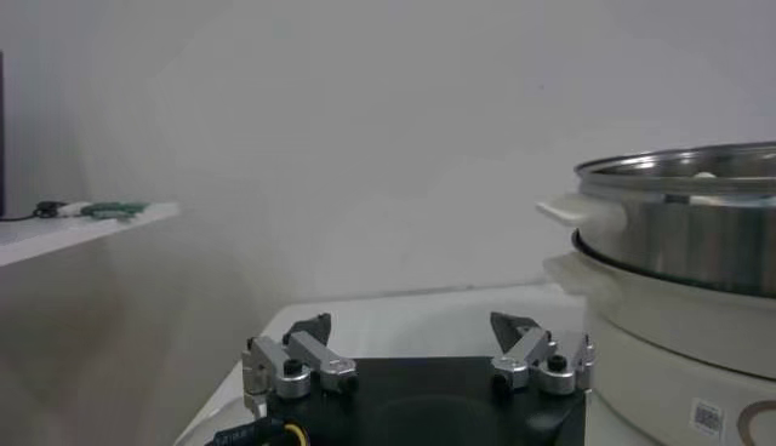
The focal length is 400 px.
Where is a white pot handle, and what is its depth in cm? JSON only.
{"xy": [586, 212], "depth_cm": 31.3}
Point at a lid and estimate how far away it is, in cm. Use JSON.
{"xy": [729, 169], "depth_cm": 43.7}
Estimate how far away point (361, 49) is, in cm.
62.7
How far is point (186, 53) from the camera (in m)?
0.645
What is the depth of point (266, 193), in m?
0.691
